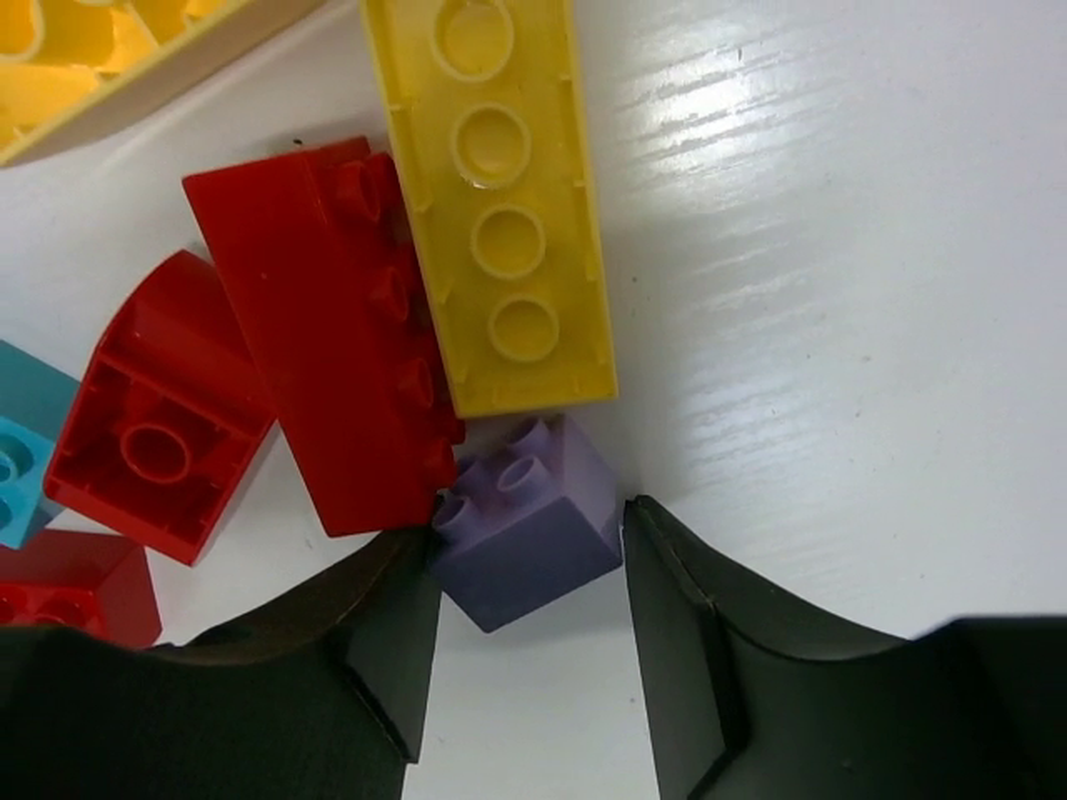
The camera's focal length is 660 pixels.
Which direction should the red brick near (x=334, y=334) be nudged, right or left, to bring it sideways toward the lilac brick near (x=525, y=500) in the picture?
right
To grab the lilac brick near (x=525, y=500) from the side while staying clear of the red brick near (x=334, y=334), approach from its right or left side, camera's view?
right
